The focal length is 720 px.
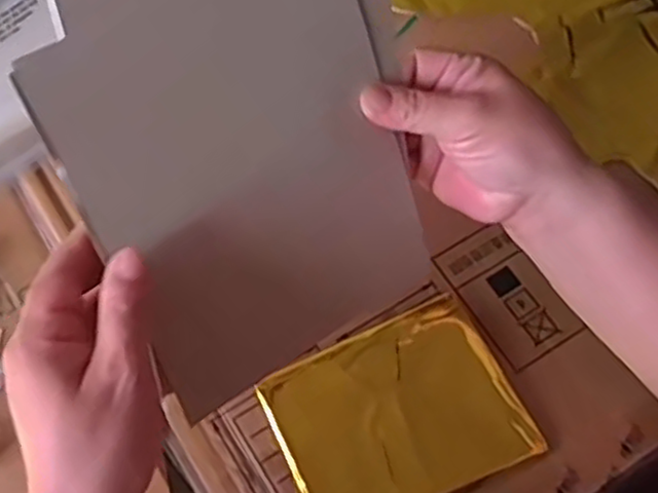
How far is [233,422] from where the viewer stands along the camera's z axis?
0.44 meters

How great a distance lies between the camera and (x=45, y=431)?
0.882ft

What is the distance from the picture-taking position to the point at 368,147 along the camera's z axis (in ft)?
1.24

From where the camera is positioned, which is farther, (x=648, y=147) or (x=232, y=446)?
(x=648, y=147)

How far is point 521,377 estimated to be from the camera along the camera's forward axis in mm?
482

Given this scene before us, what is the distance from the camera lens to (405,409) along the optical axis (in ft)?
1.48

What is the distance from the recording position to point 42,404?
27.1 cm

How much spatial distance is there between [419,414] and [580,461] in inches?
4.05

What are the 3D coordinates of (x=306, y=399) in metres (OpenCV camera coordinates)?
(-0.014, 0.093, 0.438)

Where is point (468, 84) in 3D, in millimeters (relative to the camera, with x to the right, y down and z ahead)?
(70, -83, 384)

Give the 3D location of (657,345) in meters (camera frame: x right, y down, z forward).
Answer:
(0.172, 0.053, 0.412)

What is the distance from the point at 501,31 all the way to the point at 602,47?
7.5 cm

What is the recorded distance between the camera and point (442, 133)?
1.225ft

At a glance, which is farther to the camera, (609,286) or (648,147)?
(648,147)

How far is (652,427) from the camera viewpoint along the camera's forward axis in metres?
0.48

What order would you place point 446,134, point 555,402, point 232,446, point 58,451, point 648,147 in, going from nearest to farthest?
point 58,451, point 446,134, point 232,446, point 555,402, point 648,147

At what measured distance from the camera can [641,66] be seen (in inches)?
22.91

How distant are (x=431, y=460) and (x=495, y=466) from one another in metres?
0.04

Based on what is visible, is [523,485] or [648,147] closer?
[523,485]

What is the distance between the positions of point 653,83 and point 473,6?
146mm

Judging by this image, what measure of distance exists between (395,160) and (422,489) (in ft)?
0.64

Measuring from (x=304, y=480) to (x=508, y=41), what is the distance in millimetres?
362

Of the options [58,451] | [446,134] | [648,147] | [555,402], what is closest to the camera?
[58,451]
